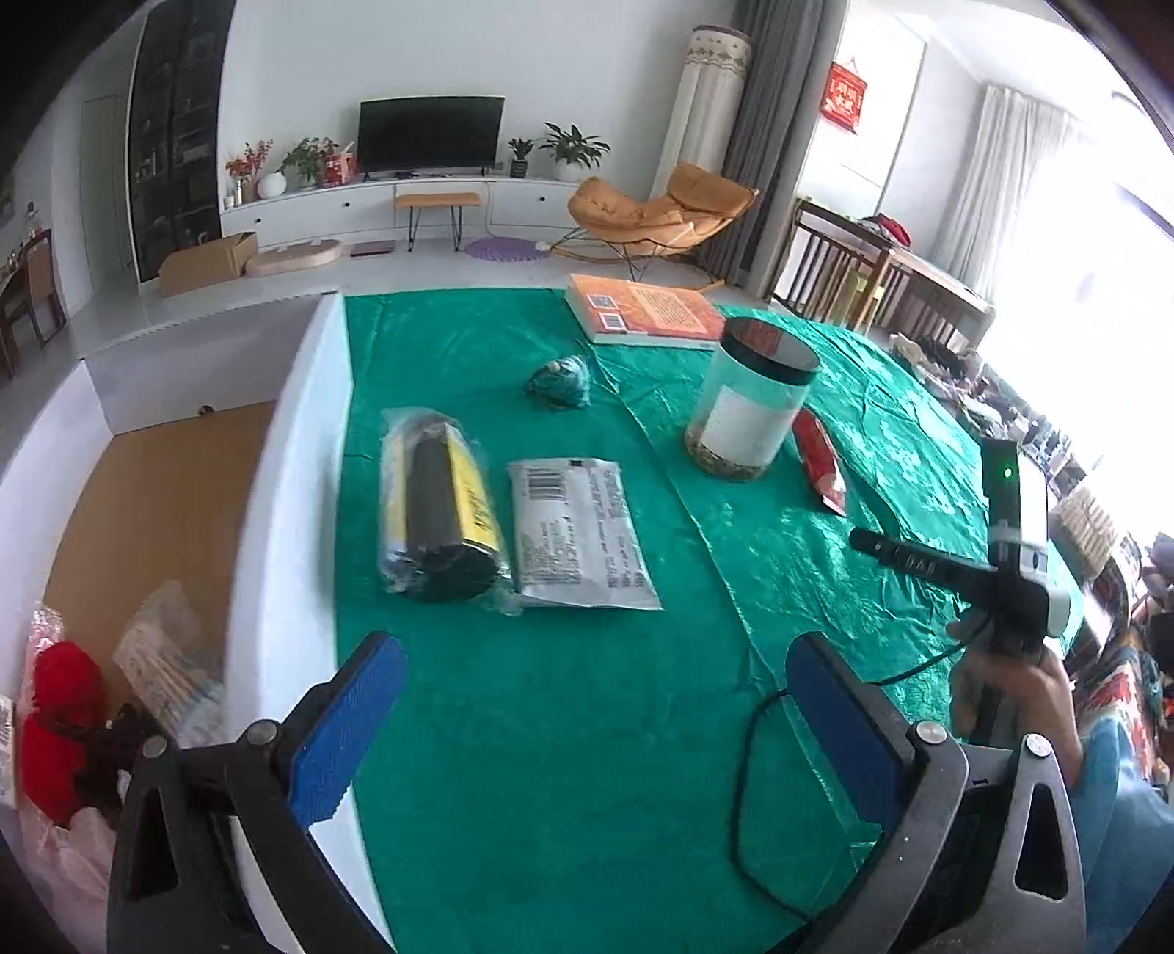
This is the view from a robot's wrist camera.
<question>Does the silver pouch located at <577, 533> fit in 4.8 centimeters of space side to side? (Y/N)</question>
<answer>N</answer>
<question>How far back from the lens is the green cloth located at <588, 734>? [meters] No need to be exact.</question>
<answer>roughly 0.21 meters</answer>
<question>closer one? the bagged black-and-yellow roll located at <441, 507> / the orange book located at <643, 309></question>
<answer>the bagged black-and-yellow roll</answer>
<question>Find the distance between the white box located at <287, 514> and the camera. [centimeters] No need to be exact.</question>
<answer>roughly 17 centimeters</answer>
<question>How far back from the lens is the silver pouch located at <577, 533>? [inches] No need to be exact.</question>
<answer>roughly 11 inches</answer>
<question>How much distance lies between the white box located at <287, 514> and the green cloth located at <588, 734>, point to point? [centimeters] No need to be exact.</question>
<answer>roughly 18 centimeters</answer>
